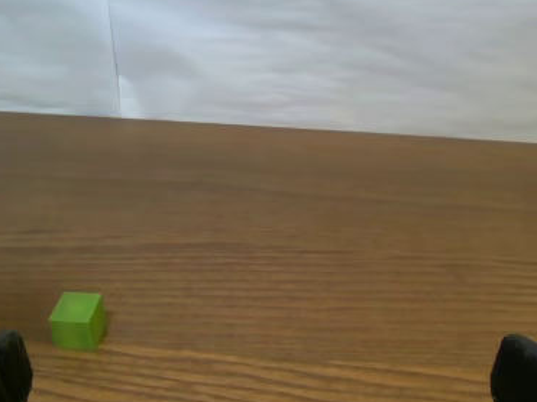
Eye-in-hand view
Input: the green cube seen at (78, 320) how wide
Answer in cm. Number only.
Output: 3.6
